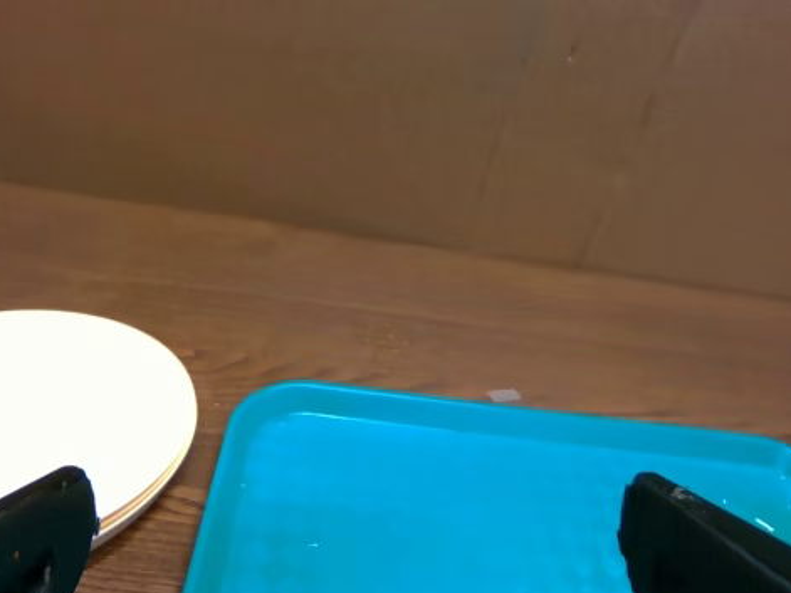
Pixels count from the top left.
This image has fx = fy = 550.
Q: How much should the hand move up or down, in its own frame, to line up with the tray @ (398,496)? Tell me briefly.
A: It's 15.9 centimeters down in the gripper's frame.
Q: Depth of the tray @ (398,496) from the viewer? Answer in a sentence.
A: From where the picture was taken, the tray @ (398,496) is about 30.5 centimeters away.
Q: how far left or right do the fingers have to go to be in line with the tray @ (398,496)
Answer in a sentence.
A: The side-to-side move that centers the gripper on the tray @ (398,496) is 2.3 centimeters to the right.
